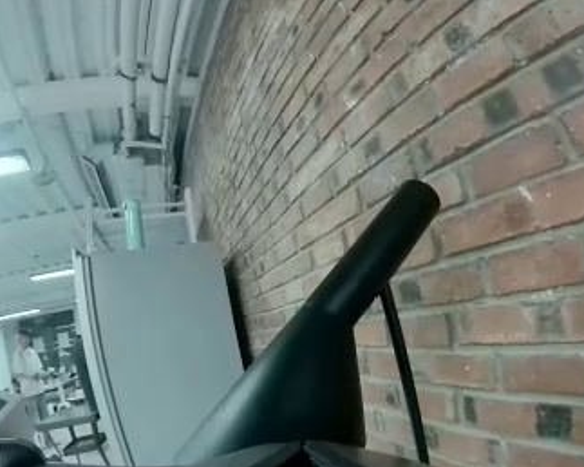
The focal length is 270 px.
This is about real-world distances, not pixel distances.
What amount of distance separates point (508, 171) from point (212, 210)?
52.61 inches

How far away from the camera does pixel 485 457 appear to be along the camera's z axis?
22.3 centimetres

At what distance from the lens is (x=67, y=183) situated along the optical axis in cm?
241.8

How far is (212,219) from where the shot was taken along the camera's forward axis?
1.45m

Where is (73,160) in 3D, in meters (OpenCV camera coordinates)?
(-1.942, -0.753, 2.179)

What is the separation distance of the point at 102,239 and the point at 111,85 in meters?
0.97

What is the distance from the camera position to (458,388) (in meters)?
0.28

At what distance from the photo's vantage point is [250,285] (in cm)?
97.7

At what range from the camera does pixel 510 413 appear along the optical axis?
0.696 ft

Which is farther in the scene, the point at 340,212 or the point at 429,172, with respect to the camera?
the point at 340,212

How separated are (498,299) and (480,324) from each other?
3.9 centimetres

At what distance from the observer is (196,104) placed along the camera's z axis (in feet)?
5.72

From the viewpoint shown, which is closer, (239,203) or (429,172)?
(429,172)

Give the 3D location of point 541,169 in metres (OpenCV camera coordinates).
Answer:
(0.241, -0.079, 0.217)

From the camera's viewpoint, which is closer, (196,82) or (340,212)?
(340,212)

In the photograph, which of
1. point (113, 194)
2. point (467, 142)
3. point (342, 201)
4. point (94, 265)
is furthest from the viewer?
point (113, 194)

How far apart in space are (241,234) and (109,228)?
97.5 cm

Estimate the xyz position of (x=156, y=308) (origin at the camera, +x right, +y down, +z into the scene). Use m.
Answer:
(-0.473, 0.240, 0.874)

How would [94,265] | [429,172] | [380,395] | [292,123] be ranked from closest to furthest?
[429,172] → [380,395] → [292,123] → [94,265]

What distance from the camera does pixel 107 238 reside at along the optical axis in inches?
61.36

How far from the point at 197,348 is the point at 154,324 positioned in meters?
0.17

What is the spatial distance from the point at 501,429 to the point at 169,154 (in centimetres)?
231.9

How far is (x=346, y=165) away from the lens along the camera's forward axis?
0.49m
